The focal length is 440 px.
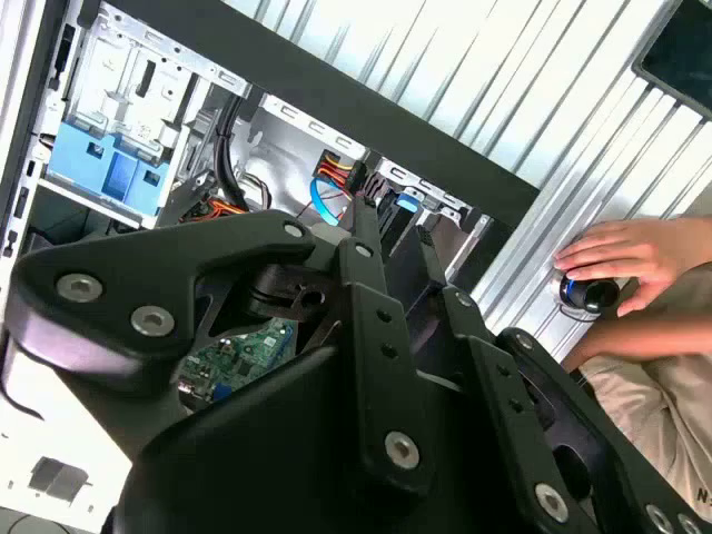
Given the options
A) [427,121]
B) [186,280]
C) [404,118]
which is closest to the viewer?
[186,280]

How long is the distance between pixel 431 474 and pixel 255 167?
0.305m

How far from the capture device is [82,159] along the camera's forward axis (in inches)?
12.62

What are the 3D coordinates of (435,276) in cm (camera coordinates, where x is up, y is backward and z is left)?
(-0.4, -13.4, -2.5)

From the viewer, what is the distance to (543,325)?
400 millimetres

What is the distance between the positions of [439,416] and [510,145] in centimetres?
29.5

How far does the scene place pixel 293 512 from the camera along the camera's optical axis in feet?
0.187

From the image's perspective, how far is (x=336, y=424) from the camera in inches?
2.83

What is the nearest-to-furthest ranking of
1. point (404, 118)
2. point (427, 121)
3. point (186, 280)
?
point (186, 280) < point (404, 118) < point (427, 121)

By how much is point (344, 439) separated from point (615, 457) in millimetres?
62

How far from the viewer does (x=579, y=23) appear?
278mm

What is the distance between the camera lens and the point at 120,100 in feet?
1.022

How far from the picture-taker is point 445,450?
0.255 feet

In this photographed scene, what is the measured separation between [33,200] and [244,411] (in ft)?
1.219

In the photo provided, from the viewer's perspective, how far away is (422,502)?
0.201 ft

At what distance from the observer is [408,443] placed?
6.6cm

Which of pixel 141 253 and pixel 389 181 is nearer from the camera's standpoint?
pixel 141 253

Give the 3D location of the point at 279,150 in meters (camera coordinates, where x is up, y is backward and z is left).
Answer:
(0.085, -0.327, 0.056)

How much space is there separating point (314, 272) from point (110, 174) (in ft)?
0.934

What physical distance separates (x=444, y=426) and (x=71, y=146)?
0.344 metres

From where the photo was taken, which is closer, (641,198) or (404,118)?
(404,118)

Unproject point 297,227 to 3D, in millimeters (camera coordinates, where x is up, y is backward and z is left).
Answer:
(10, -116, 15)

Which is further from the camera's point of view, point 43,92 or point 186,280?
point 43,92
